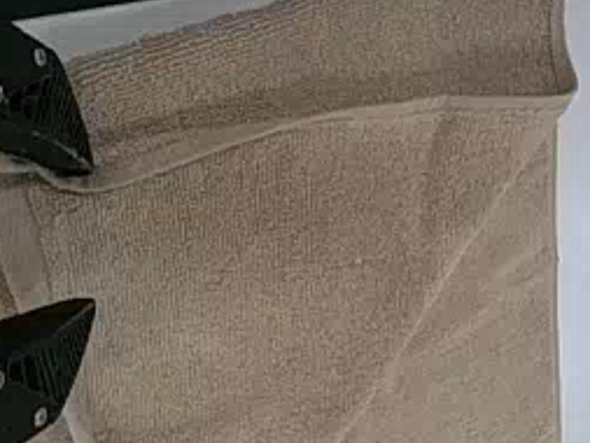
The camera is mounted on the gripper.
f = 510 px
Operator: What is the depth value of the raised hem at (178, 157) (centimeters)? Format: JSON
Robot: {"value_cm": 21.3}
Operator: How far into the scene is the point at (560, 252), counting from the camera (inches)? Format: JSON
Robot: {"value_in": 13.5}
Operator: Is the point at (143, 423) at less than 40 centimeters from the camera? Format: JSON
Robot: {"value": true}
